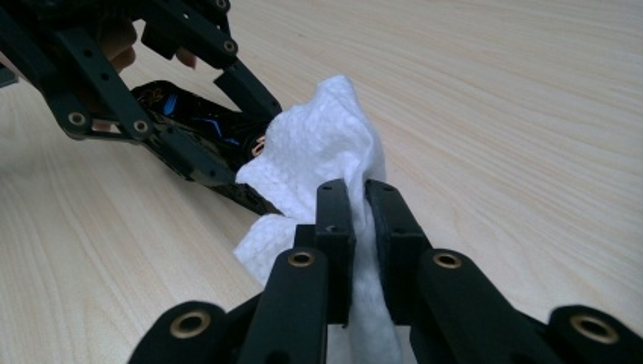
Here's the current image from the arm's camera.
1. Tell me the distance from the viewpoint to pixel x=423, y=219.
18.9 cm.
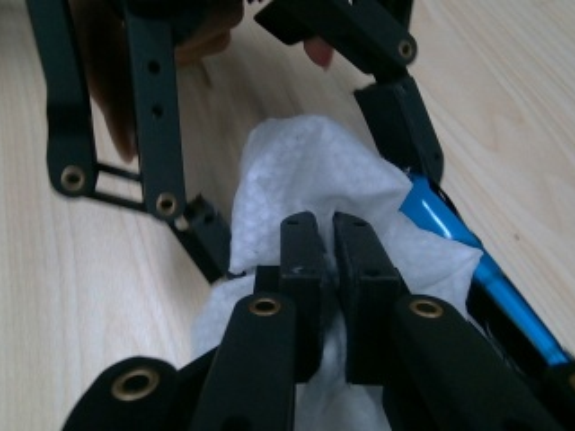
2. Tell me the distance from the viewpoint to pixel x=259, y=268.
8.5 cm.
